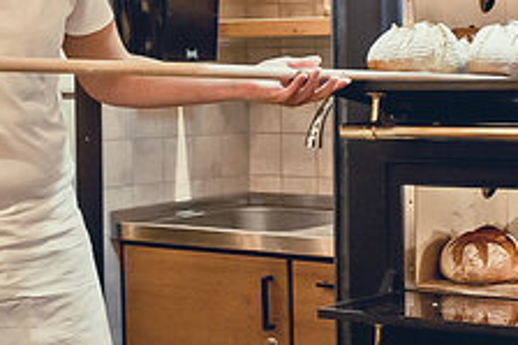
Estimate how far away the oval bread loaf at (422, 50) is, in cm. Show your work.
Edge pixels: (368, 50), (464, 53)
Real size ≈ 18.6 cm
Size in pixels = √((464 − 368)² + (53 − 50)²) = 96 px
Focal length ≈ 1420 px
Distance = focal length × real size ÷ size in pixels = 1420 × 18.6 ÷ 96 = 275.1 cm
